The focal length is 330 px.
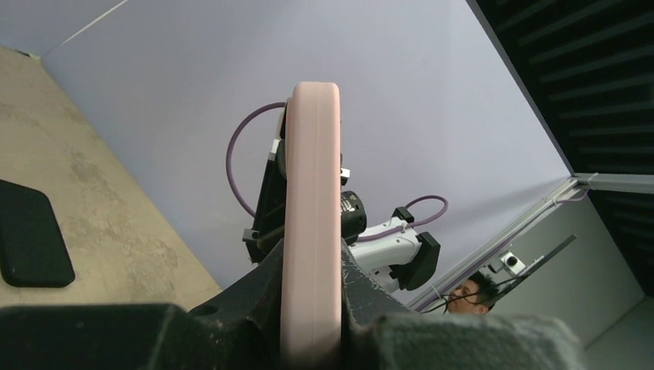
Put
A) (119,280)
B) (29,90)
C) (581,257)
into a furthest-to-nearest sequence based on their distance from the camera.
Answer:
1. (581,257)
2. (29,90)
3. (119,280)

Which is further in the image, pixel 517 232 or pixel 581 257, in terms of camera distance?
pixel 581 257

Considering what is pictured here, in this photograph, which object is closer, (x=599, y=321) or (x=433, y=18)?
(x=433, y=18)

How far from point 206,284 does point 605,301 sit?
3441mm

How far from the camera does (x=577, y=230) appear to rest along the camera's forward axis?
272.7 centimetres

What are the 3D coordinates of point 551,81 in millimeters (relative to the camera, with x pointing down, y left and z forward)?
(-766, -1568, 2346)

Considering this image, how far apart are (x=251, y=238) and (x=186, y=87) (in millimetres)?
651

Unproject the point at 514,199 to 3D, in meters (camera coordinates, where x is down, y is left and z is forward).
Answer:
(0.030, -0.494, 0.893)

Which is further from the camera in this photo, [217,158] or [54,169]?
[217,158]

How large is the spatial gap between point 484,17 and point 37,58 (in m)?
2.635

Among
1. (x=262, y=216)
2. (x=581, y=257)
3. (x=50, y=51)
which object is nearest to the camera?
(x=262, y=216)

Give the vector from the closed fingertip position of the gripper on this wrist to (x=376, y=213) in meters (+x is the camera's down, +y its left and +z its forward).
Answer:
(0.039, -0.124, 0.710)

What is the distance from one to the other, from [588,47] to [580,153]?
0.897 m

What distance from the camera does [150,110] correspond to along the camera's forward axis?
0.783m

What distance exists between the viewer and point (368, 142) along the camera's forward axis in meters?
0.840

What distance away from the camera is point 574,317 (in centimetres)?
278.8

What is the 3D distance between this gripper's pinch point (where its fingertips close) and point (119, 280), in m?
0.482

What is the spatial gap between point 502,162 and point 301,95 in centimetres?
91.9

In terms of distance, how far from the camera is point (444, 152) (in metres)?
0.861

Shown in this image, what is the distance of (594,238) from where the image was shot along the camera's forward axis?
2.751 m

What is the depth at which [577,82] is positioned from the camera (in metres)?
2.211

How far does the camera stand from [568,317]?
2781 millimetres

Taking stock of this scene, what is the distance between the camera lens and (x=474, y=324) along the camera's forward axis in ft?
0.106

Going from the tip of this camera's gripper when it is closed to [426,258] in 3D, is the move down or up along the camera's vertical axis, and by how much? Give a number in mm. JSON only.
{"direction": "down", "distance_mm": 85}

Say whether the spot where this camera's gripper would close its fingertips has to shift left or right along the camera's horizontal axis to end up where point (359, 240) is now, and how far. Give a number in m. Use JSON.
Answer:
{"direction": "right", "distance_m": 0.047}

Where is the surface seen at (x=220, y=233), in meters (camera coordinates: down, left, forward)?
(0.113, 0.275, 0.819)

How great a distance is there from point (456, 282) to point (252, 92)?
2.336 feet
